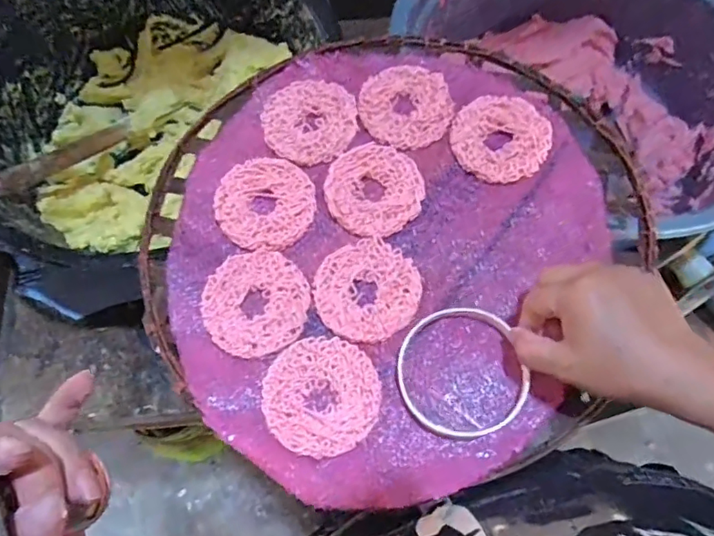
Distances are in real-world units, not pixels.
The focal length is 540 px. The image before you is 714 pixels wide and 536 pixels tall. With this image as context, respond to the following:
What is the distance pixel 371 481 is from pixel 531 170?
0.874 ft

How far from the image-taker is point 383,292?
0.400m

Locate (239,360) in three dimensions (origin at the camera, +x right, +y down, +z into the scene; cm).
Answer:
(-8.4, 6.6, 38.5)

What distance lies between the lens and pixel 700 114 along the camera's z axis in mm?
663

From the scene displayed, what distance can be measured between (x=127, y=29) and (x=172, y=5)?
6.7 centimetres

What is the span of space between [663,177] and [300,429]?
21.68 inches

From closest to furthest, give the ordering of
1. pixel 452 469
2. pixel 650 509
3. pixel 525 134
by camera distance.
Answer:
1. pixel 650 509
2. pixel 452 469
3. pixel 525 134

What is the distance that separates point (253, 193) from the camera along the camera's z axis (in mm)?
432

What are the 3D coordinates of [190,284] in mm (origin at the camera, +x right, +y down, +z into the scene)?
(-126, 13, 405)

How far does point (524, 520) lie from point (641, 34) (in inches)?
26.01

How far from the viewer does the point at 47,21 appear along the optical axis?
0.637 meters

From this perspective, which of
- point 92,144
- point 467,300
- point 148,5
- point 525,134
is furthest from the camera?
point 148,5

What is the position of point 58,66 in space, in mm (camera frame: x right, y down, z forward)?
(-370, -250, 663)

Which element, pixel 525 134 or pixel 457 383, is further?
pixel 525 134

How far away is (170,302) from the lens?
1.314 feet

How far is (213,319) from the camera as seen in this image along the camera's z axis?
391 millimetres

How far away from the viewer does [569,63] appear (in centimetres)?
70.6

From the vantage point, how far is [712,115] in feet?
2.111

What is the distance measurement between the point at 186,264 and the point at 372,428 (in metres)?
0.188

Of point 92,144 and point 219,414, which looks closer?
point 219,414

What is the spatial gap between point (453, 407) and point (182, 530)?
3.566 ft

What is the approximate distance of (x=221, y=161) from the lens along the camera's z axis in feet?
1.475
